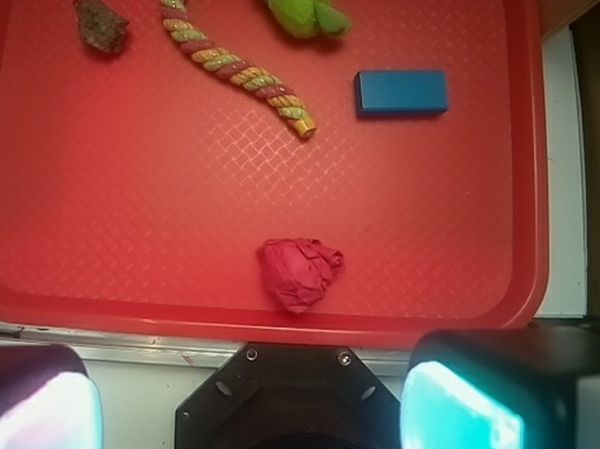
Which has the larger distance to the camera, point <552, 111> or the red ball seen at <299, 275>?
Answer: point <552, 111>
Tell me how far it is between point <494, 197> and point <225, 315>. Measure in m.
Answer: 0.206 m
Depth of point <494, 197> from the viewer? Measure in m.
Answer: 0.312 m
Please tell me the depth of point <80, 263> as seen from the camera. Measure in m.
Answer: 0.273 m
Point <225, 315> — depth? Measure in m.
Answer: 0.278 m
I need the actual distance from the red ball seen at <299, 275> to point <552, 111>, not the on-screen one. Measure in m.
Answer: 0.233 m
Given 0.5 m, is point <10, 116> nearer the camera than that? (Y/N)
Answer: Y
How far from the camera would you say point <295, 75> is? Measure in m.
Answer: 0.301 m
